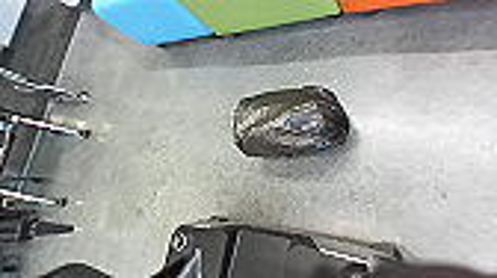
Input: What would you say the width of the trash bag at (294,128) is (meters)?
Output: Best guess: 0.197 meters.
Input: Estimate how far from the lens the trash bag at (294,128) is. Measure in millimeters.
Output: That's 791 millimeters.
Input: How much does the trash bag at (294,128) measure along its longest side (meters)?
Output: Best guess, 0.338 meters.
